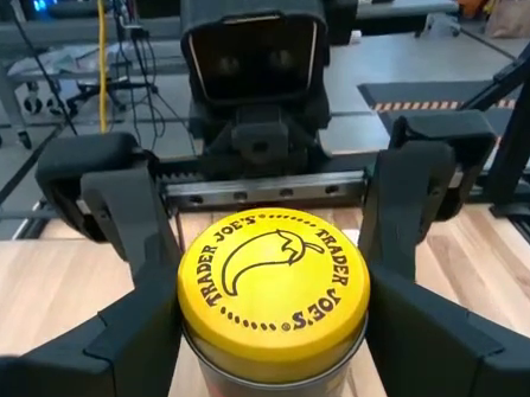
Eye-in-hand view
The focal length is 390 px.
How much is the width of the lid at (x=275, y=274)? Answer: The lid at (x=275, y=274) has a width of 44 millimeters.
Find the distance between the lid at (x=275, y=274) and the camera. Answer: Relative to the camera, the lid at (x=275, y=274) sits at a depth of 92 millimeters.
